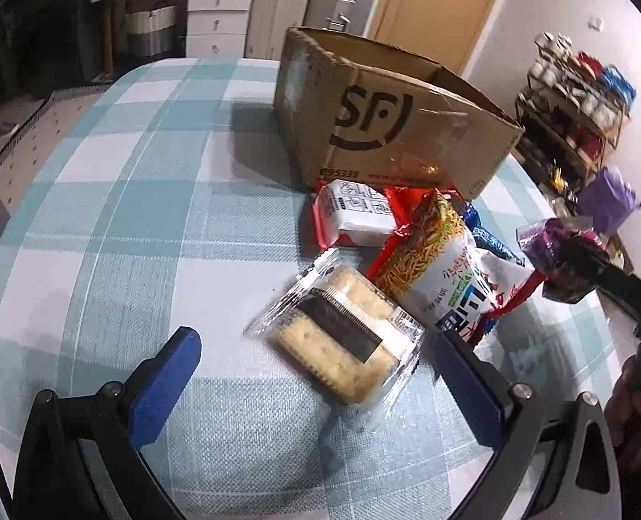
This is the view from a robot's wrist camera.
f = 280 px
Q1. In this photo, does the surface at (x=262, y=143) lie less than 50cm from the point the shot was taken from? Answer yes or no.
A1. Yes

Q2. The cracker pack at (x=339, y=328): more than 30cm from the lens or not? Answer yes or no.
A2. No

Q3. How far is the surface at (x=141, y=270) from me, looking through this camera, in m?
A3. 0.187m

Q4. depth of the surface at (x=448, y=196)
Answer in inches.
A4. 9.8in

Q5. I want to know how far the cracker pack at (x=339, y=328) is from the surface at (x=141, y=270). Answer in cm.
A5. 15.5cm

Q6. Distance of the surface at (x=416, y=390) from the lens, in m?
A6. 0.182m

